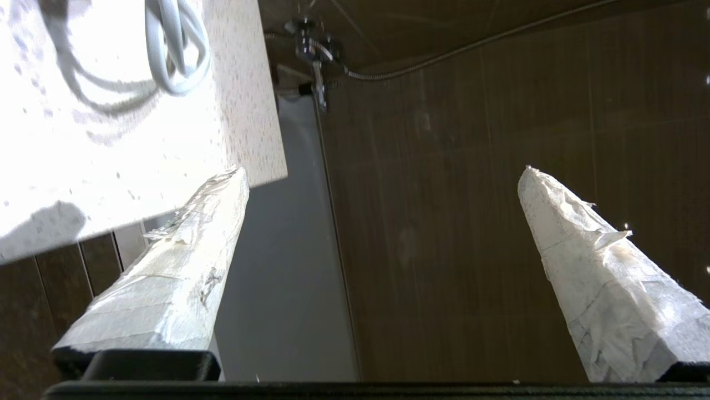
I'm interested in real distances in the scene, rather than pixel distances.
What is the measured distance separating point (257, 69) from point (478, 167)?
949mm

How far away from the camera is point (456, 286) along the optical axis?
124.8cm

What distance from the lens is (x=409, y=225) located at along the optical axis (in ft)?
4.113

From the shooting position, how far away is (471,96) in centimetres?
112.7

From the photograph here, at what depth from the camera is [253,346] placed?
727mm

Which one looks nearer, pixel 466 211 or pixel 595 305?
pixel 595 305

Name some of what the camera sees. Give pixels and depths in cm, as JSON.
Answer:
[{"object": "speckled white countertop", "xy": [111, 138], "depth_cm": 18.6}]

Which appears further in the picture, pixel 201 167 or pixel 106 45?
pixel 201 167

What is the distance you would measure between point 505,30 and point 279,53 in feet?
2.056

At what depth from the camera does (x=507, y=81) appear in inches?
42.98

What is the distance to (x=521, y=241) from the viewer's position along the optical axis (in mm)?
1165

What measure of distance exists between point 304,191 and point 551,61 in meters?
0.828

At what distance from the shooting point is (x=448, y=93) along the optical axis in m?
1.143

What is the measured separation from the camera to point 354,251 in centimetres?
132.5

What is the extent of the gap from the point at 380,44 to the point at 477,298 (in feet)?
2.876

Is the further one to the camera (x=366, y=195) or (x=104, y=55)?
(x=366, y=195)

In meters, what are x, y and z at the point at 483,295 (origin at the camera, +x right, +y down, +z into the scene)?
(0.431, 0.318, 1.229)

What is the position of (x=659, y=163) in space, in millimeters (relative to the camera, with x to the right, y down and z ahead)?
(874, -114, 1032)
